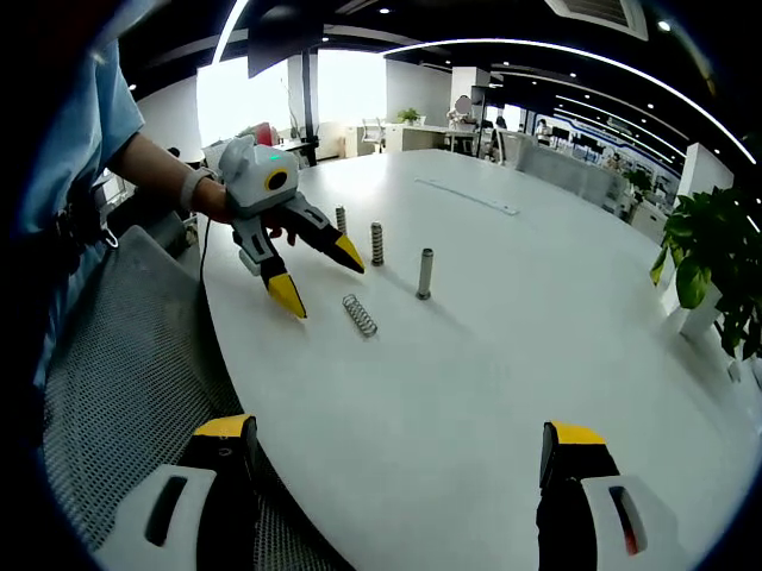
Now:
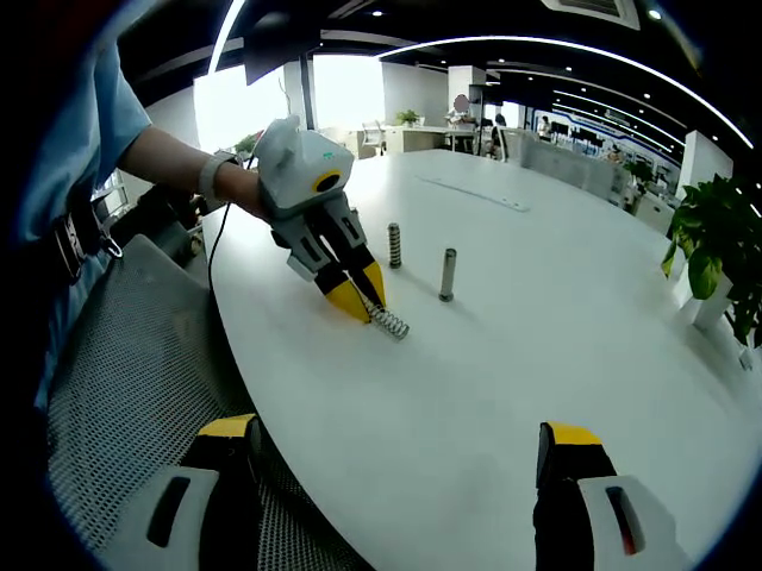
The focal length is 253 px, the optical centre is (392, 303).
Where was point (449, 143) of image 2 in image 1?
[448, 143]
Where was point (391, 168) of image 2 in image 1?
[388, 166]
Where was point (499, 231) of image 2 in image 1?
[487, 233]
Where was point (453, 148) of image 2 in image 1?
[451, 148]
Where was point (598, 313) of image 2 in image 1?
[581, 319]
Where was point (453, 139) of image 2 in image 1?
[452, 139]
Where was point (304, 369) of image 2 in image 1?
[284, 361]
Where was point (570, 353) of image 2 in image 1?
[549, 358]
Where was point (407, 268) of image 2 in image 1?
[389, 266]
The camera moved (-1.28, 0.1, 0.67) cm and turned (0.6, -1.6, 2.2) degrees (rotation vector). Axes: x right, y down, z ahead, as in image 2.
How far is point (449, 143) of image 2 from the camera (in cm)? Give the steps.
Same point in image 1: (448, 143)
Lens distortion: too large to triangulate
Estimated depth ≈ 325.2 cm
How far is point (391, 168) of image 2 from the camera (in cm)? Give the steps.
Same point in image 1: (388, 166)
Lens distortion: too large to triangulate
Estimated depth ≈ 76.9 cm
